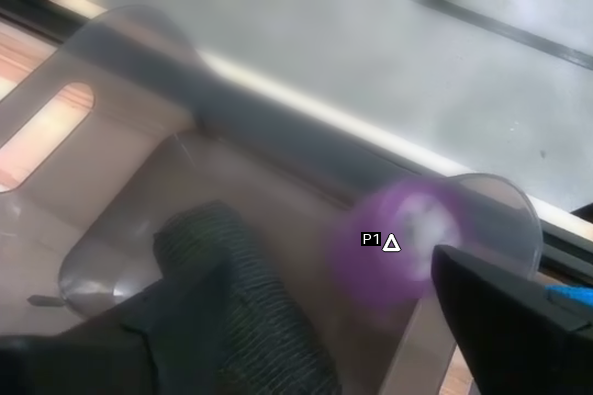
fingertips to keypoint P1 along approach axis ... 33 millimeters
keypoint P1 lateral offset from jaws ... 24 millimeters to the right
